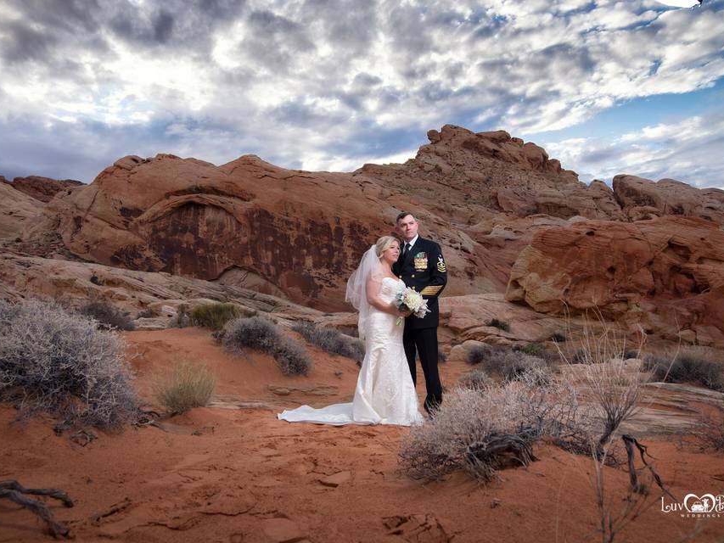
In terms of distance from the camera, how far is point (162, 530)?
2.29 m

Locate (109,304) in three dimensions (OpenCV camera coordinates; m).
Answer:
(-6.51, 0.84, 11.66)

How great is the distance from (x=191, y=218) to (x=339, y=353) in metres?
15.1

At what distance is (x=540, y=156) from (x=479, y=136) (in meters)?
7.92

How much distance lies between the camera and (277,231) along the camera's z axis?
23.9 meters

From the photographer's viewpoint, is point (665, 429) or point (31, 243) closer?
point (665, 429)

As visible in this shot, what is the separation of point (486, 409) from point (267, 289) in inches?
845

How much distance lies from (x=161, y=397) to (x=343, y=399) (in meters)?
3.50

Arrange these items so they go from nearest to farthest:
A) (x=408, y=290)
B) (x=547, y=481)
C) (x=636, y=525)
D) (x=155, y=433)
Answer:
(x=636, y=525) → (x=547, y=481) → (x=155, y=433) → (x=408, y=290)

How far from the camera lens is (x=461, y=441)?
2.67 m

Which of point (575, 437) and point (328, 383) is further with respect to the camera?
point (328, 383)

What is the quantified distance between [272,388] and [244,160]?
19.7 m

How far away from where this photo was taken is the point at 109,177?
23672 millimetres

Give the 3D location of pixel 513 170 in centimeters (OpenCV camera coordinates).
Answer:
(1812, -1208, 5511)

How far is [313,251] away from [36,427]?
21088 millimetres

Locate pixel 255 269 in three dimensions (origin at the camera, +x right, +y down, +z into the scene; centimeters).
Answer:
(-553, -11, 2352)

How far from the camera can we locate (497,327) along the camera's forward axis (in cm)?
1547

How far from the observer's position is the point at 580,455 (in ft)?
9.19

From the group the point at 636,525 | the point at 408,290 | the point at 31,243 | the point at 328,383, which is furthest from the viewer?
the point at 31,243

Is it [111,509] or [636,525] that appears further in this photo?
[111,509]

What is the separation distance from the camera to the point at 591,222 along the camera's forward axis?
16321 mm

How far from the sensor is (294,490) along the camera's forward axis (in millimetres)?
2895

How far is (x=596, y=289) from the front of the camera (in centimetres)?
1572
